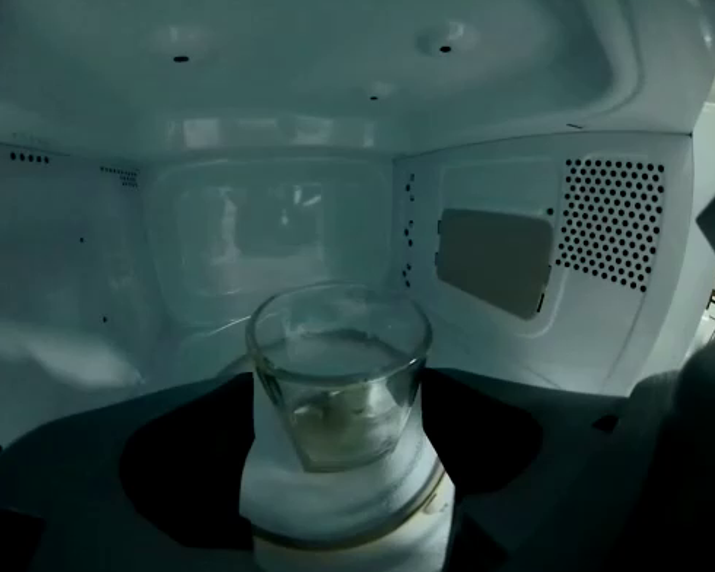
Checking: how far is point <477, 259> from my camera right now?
184 mm
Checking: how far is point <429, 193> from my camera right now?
224 mm
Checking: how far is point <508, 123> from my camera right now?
119 mm
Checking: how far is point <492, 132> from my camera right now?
136 mm
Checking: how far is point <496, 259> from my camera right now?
167 mm
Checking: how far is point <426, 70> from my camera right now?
93 mm
